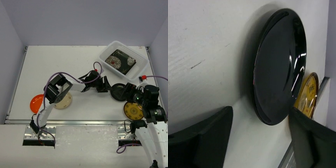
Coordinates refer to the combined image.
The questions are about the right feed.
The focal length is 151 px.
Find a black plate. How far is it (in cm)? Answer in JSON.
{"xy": [280, 63], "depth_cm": 19.8}
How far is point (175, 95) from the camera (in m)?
0.095
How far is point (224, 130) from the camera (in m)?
0.119
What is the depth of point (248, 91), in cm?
15.9
